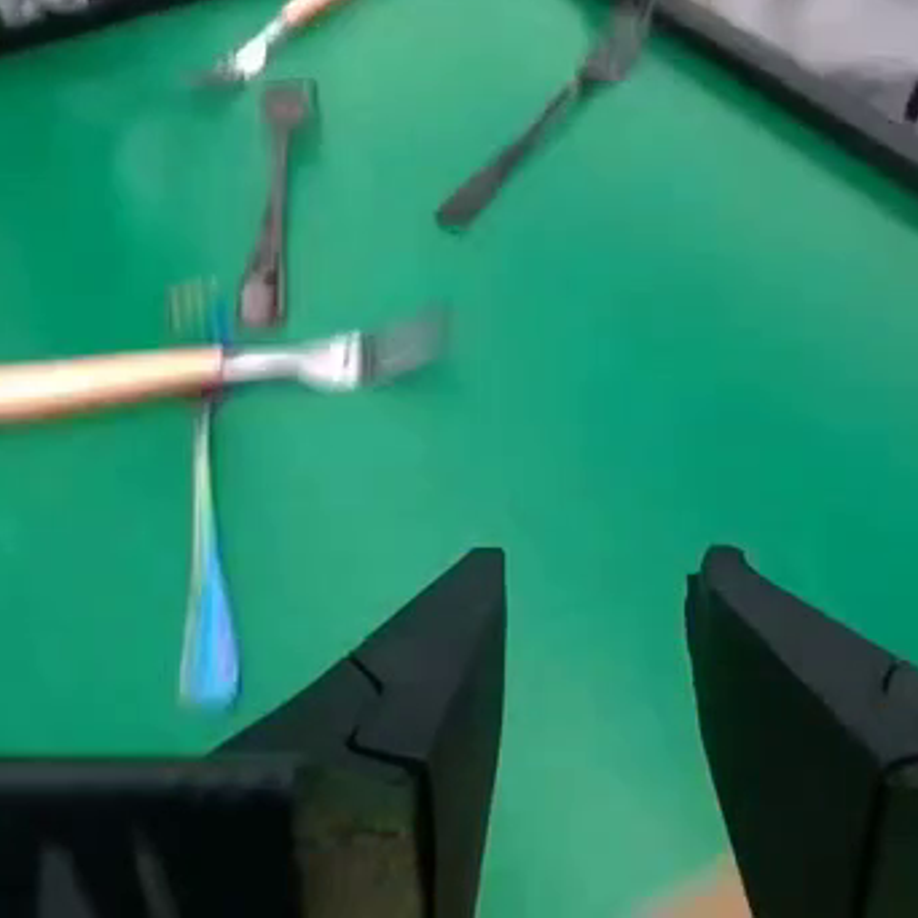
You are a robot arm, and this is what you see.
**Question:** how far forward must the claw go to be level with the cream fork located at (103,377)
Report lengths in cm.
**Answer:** 22.9 centimetres.

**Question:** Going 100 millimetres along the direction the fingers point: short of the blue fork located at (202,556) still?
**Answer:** Yep.

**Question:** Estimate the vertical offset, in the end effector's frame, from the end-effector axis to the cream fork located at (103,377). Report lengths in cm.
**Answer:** Down 4.1 centimetres.

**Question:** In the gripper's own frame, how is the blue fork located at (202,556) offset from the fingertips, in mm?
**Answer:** Left 117 millimetres; down 86 millimetres; forward 166 millimetres.

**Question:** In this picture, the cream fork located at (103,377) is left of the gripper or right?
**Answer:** Left.

